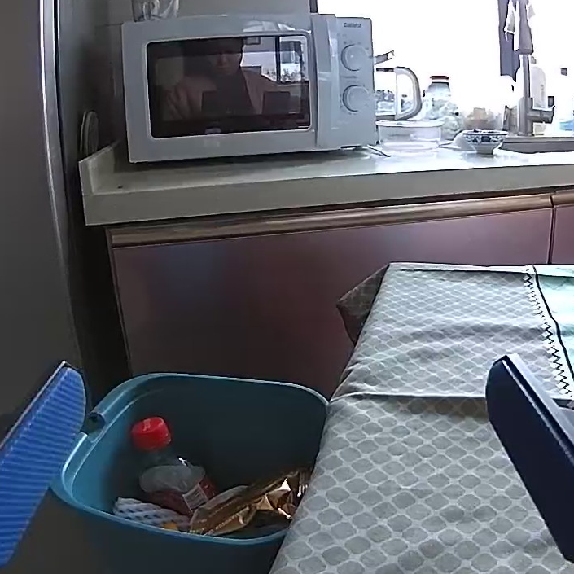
- Seen from the camera, which direction should I sweep my arm to get from the red cap located at (149, 435) over to the gold wrapper: right or left?
- right
- Packing a shelf left to right in the order shown in the photo, does the red cap located at (149, 435) go in after or before the gold wrapper?
- before
